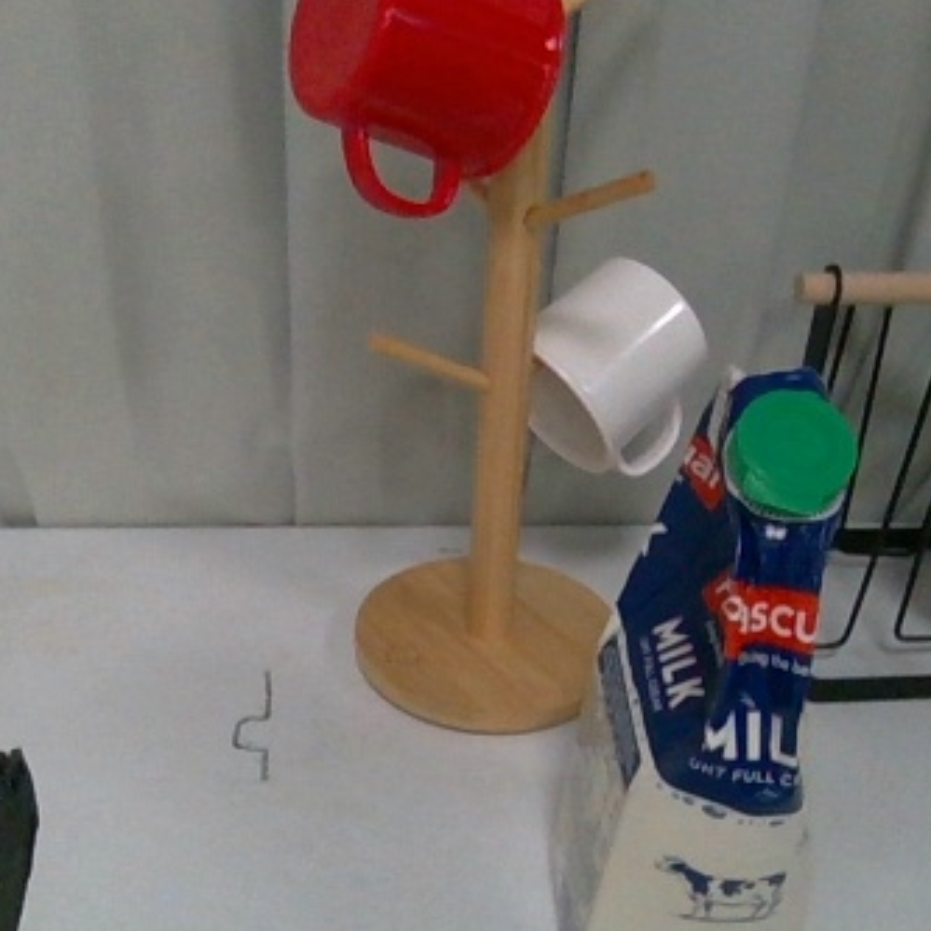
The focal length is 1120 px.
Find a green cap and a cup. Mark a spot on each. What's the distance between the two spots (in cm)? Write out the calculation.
Green cap: pixel (795, 454), depth ≈ 26.9 cm
Cup: pixel (420, 37), depth ≈ 34.2 cm
Gap across the image ≈ 15.9 cm
Depth gap = 34.2 − 26.9 = 7.3 cm
Total distance = √(gap across the image² + depth gap²) = √(15.9² + 7.3²) = 17.5 cm
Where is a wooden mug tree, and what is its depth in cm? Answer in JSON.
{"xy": [476, 644], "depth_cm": 51.2}
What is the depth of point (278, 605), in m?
0.56
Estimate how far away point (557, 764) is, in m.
0.46
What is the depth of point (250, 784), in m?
0.46
